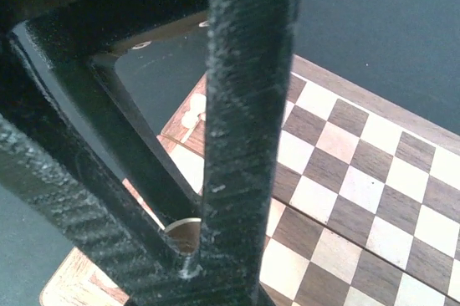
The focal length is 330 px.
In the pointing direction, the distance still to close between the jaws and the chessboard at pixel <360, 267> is 4 inches.
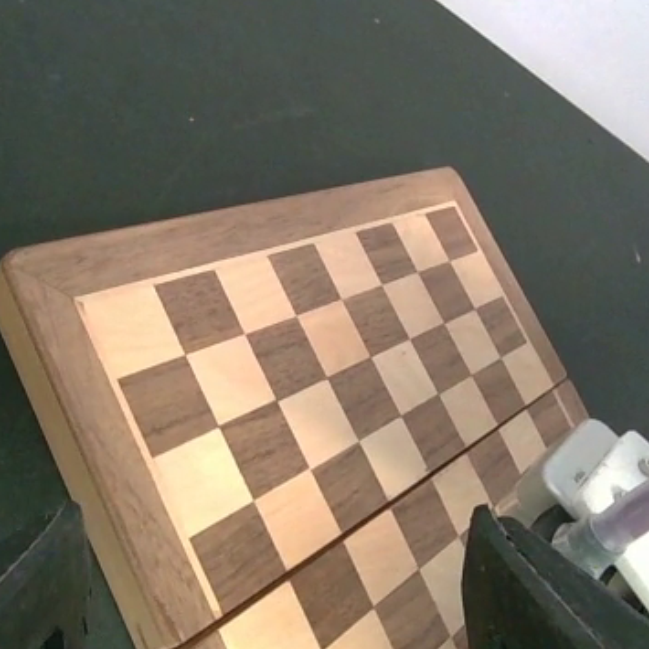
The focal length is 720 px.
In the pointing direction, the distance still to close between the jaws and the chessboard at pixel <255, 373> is 7 inches.
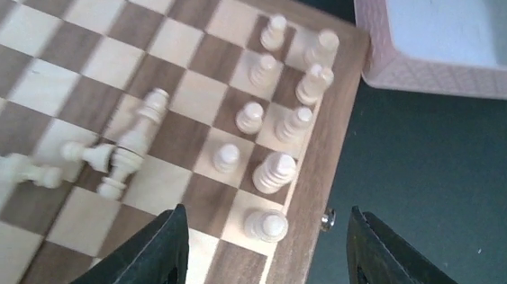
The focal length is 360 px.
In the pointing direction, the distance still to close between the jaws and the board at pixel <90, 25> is 6 inches.
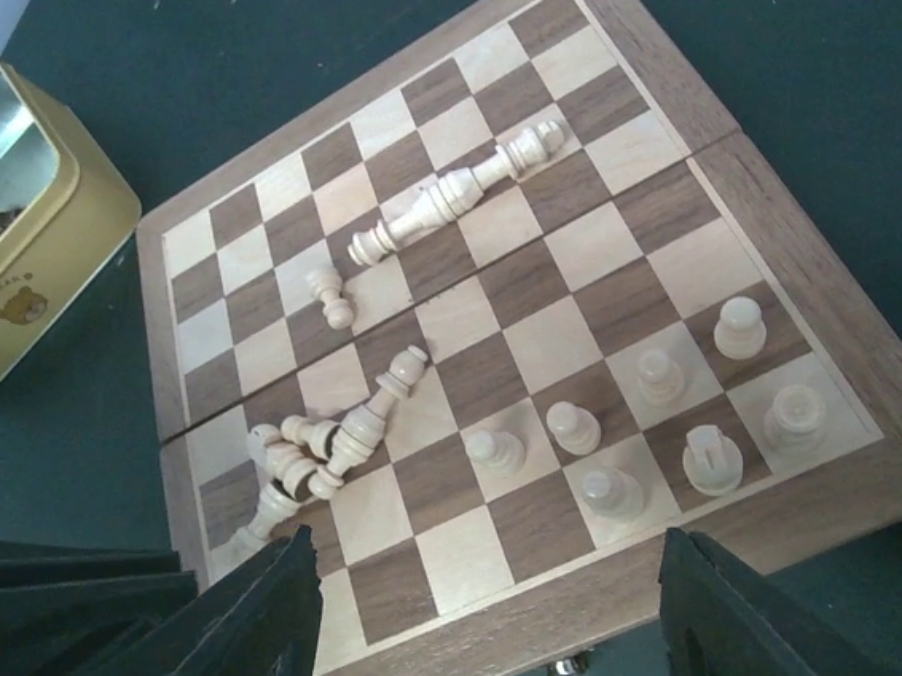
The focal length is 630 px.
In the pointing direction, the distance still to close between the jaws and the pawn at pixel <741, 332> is 4 inches.
